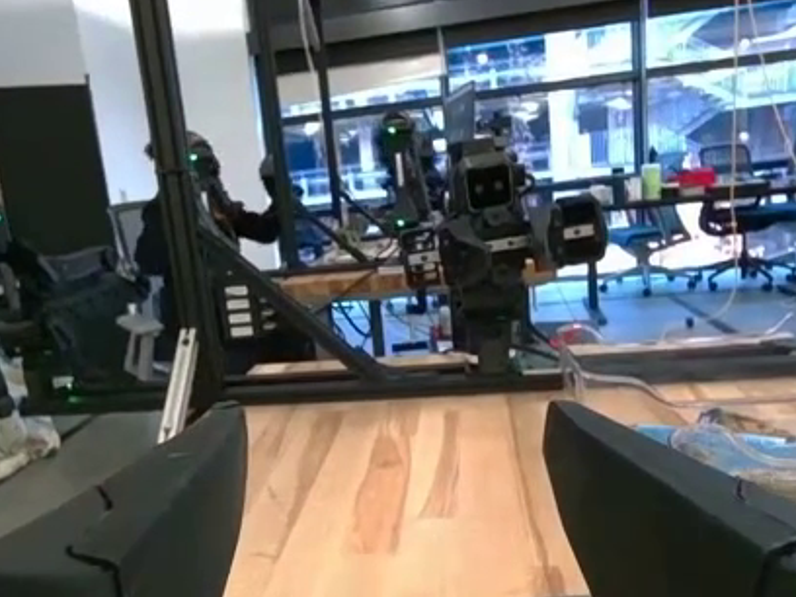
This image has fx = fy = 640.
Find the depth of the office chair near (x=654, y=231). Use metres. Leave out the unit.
4.513
